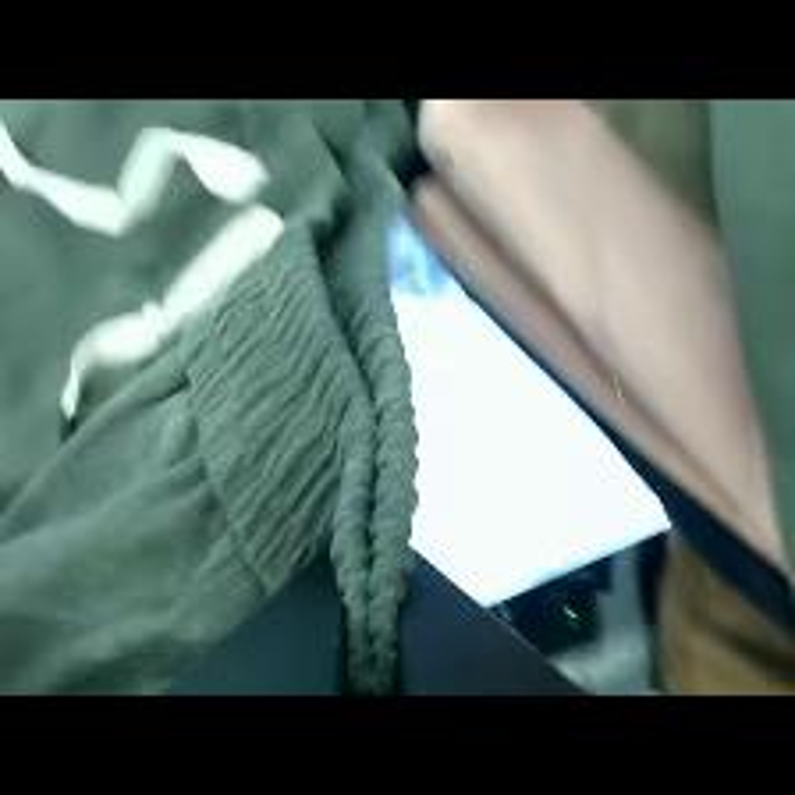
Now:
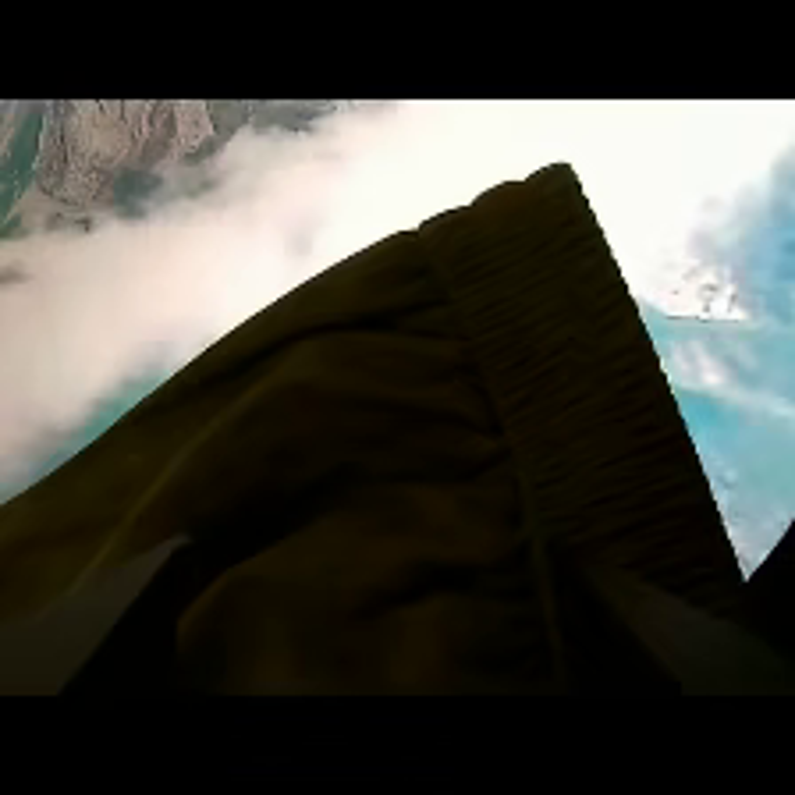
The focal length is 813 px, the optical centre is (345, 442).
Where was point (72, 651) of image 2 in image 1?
on the gripper
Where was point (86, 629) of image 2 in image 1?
on the gripper
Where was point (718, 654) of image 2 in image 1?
on the gripper
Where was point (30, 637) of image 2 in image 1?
on the gripper
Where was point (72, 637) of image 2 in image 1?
on the gripper
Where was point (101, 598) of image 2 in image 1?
on the gripper
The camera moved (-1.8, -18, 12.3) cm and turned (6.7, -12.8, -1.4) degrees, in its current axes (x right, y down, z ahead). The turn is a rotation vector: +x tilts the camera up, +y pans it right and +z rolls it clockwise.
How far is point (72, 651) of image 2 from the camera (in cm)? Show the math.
Match in image 1: it moves with the camera, so can't triangulate
Estimated depth ≈ 11.7 cm
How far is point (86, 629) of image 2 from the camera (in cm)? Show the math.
Match in image 1: it moves with the camera, so can't triangulate
Estimated depth ≈ 12.5 cm
